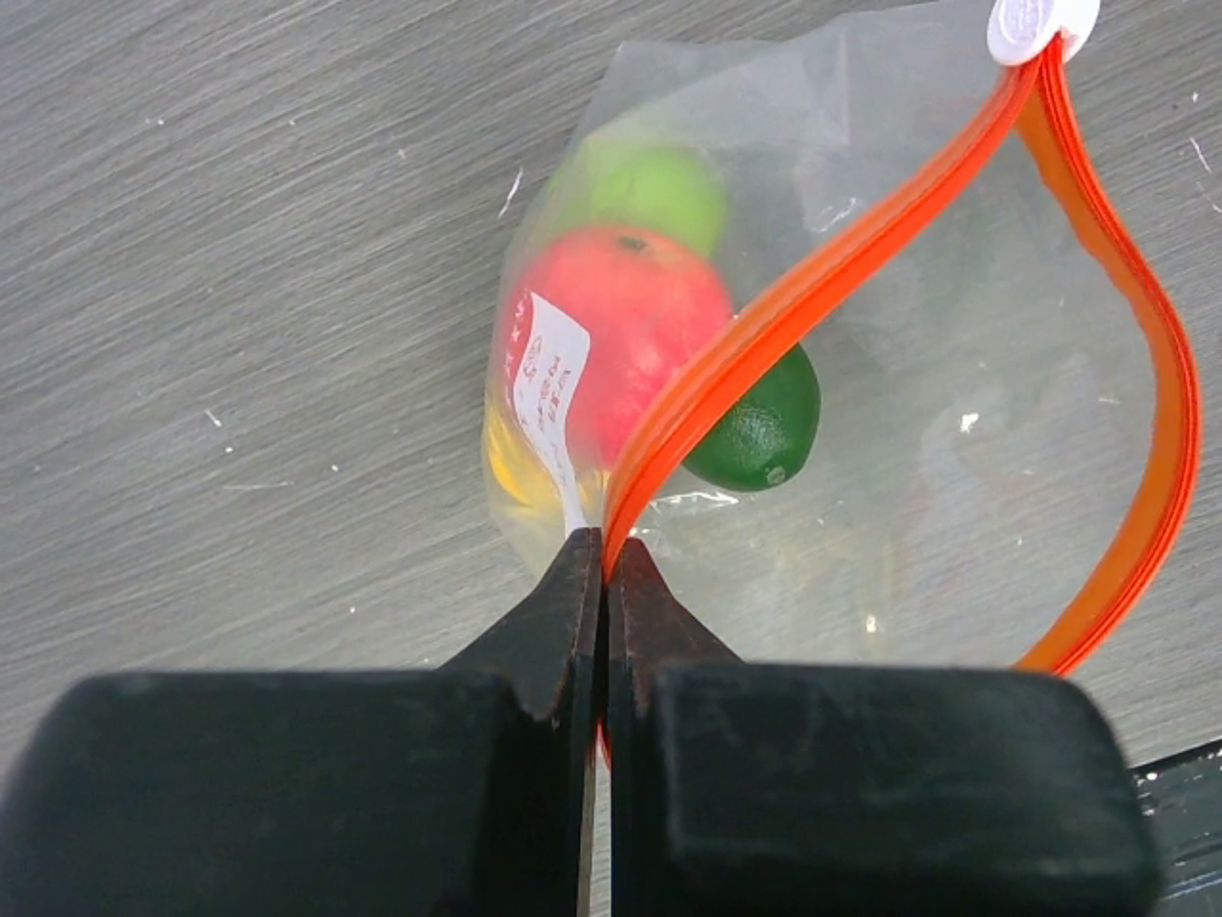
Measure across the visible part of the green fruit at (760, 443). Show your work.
Real span ≈ 5.4 cm
Edge pixels: (718, 486), (818, 386)
Span in pixels = √((818 − 718)² + (486 − 386)²) = 141 px
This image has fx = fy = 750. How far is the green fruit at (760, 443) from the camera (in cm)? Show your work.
Depth = focal length × real span / span in pixels = 750 × 5.4 / 141 = 28.7 cm
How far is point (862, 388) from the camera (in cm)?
35.3
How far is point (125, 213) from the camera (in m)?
0.36
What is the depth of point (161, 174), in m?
0.36
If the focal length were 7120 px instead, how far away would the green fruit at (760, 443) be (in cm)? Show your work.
Depth = focal length × real span / span in pixels = 7120 × 5.4 / 141 = 272.7 cm
